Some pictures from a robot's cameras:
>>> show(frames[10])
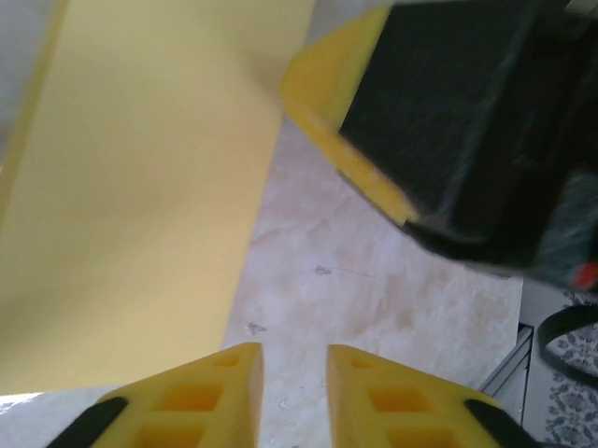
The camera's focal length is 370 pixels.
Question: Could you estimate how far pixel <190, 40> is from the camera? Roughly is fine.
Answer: The camera is 14 centimetres from pixel <190, 40>.

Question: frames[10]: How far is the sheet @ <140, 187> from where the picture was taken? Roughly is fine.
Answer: I'd estimate 14 centimetres.

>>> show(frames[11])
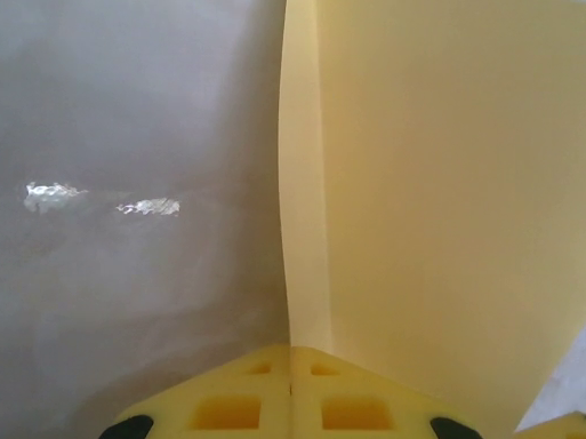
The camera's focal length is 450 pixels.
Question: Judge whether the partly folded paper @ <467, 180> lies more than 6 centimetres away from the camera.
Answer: Yes.

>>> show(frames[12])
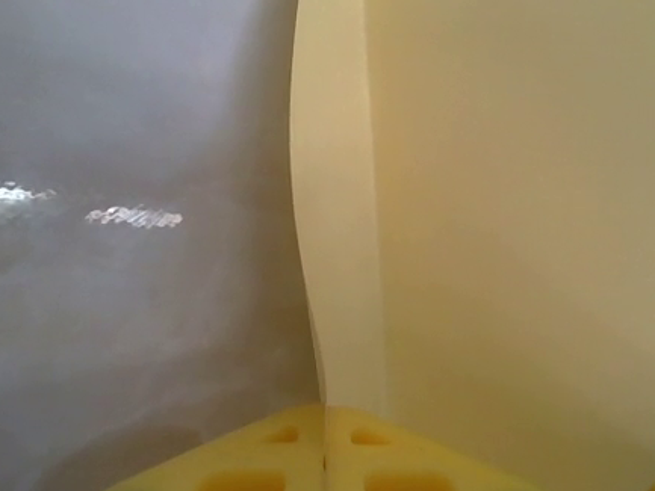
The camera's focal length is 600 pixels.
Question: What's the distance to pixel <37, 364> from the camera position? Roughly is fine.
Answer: Close to 8 centimetres.

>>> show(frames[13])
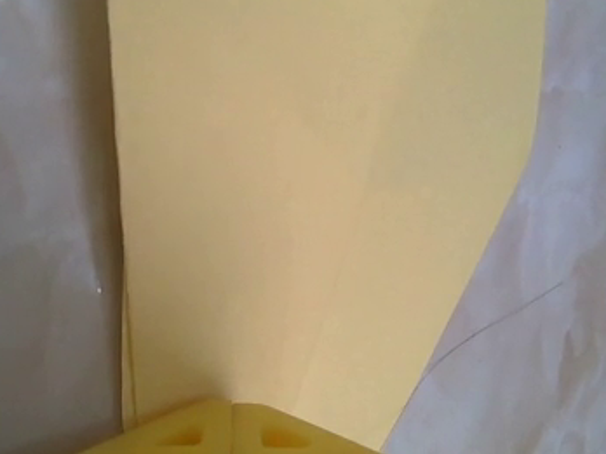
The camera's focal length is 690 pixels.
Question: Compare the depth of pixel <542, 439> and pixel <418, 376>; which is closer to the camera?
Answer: Pixel <418, 376> is nearer.

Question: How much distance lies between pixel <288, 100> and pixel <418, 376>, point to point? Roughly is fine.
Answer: Estimated: 6 centimetres.

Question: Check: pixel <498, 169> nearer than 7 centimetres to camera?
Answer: No.

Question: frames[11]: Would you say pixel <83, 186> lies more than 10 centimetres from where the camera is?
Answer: No.

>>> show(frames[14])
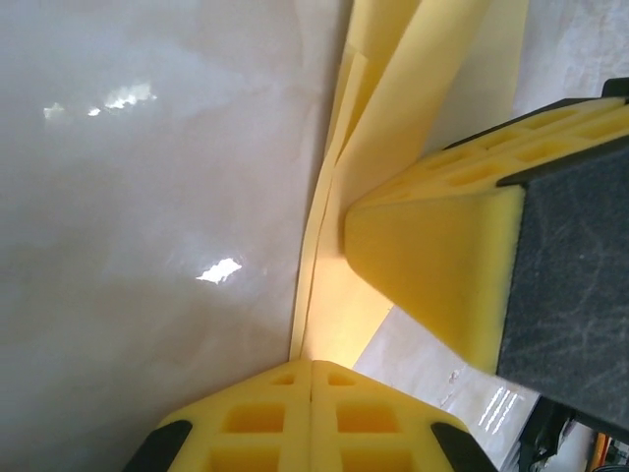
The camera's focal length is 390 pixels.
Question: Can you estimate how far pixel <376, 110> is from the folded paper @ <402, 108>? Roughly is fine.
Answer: I get 1 centimetre.

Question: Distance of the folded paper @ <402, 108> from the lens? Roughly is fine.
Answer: Depth: 10 centimetres.

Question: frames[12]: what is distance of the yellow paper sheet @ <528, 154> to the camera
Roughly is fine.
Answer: I'd say 12 centimetres.

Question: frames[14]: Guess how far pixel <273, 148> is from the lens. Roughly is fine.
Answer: That's 7 centimetres.

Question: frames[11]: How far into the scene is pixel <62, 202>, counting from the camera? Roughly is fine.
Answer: Close to 8 centimetres.

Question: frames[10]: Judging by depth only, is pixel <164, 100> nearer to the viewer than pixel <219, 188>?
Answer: Yes.

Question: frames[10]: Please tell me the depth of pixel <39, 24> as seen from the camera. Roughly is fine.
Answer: About 11 centimetres from the camera.

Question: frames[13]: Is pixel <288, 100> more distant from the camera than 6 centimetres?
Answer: Yes.

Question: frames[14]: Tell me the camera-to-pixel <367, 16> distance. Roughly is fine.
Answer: The camera is 8 centimetres from pixel <367, 16>.

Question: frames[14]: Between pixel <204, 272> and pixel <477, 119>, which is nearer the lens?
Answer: Pixel <204, 272> is closest.

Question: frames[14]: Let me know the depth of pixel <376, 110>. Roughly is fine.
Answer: I'd say 9 centimetres.

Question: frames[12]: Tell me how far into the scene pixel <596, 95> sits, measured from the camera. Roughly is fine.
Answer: Maybe 12 centimetres.

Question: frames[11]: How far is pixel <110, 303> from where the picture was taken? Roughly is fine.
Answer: Its depth is about 8 centimetres.

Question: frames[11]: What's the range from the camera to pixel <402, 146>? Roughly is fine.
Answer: It's 11 centimetres away.

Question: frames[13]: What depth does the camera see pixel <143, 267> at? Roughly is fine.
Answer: Maybe 8 centimetres.

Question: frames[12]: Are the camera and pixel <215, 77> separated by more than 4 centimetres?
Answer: Yes.

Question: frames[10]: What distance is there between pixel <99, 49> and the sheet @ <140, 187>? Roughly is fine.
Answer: I'd say 5 centimetres.

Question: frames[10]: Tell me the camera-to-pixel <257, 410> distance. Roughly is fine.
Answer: It's roughly 9 centimetres from the lens.

